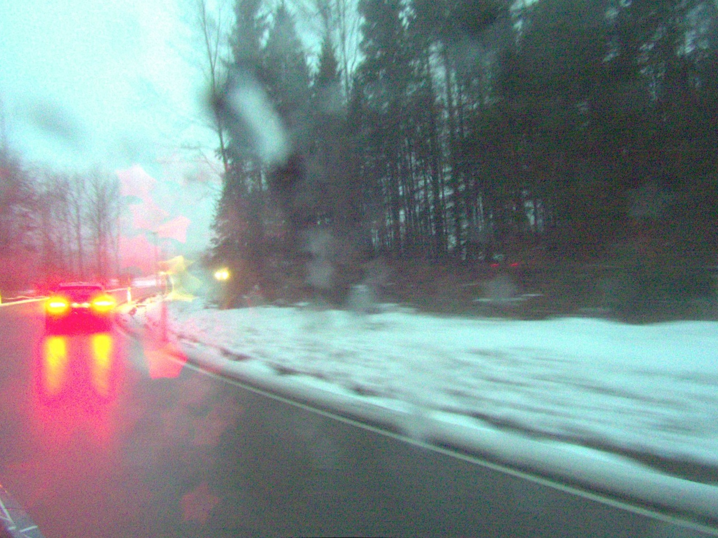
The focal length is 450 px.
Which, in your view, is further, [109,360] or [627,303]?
[109,360]

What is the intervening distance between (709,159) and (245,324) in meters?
16.3

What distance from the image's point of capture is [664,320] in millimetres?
6757

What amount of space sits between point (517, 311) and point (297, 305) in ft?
26.9

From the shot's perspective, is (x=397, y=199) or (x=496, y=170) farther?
(x=397, y=199)

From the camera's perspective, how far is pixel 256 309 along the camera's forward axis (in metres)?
15.1

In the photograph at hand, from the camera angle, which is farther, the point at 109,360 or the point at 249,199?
the point at 249,199

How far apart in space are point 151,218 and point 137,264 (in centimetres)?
120

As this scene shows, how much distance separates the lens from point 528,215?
24248 mm

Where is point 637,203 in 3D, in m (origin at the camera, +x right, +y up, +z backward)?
(6.48, 1.48, -10.59)

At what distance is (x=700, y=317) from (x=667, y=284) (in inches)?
40.5

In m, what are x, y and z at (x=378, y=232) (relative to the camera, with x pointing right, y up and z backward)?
(0.96, 1.77, -22.62)

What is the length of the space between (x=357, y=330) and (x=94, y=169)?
50.7m

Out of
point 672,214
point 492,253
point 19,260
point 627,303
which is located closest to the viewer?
point 627,303

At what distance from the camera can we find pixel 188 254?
11.8 m

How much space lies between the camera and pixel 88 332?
41.9 ft

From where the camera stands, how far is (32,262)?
160ft

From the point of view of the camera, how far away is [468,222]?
22.7 m

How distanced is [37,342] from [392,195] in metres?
25.1

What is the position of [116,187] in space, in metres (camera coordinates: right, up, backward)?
(-29.81, 9.75, -54.14)

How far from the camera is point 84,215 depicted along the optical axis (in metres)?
48.0

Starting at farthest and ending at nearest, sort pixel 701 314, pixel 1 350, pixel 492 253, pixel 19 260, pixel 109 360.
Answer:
pixel 19 260 → pixel 492 253 → pixel 109 360 → pixel 1 350 → pixel 701 314

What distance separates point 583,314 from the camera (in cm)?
723
